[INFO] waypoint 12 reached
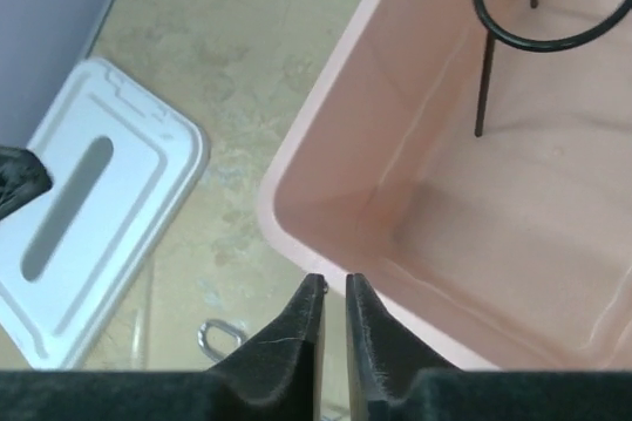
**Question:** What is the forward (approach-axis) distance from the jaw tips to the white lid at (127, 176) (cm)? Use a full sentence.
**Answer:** The gripper's remaining advance to be level with the white lid at (127, 176) is 26.6 cm.

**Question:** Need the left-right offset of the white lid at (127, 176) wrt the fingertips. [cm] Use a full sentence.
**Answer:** With respect to the gripper tips, the lateral displacement of the white lid at (127, 176) is 20.4 cm left.

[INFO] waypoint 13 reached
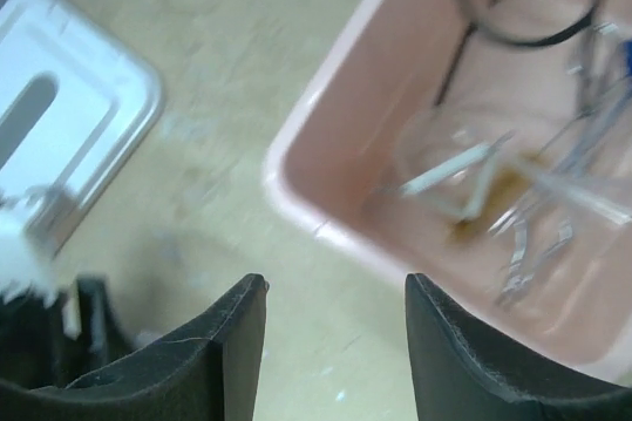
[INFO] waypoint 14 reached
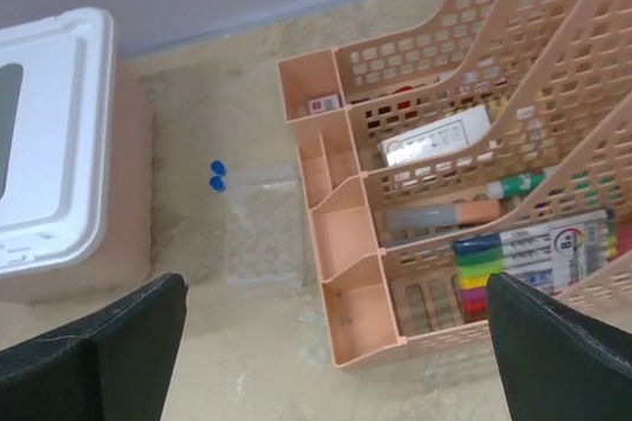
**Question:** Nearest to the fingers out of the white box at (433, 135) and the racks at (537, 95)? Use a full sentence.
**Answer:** The jaws are nearer to one of the white box at (433, 135) and the racks at (537, 95), namely the racks.

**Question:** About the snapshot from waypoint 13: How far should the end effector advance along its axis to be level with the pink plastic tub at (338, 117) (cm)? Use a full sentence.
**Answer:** Projected onto the approach axis, the distance from the fingertips to the pink plastic tub at (338, 117) comes to 17.0 cm.

